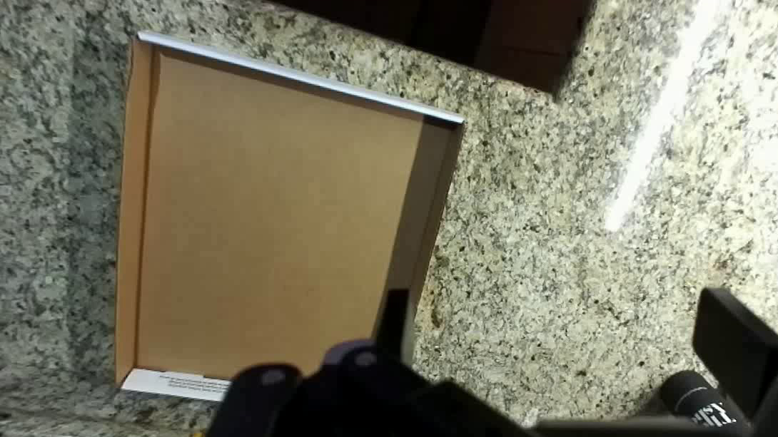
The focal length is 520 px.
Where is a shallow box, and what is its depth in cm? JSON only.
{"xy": [279, 213], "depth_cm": 60.2}
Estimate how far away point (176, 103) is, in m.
0.541
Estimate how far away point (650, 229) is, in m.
0.684
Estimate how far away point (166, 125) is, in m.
0.548
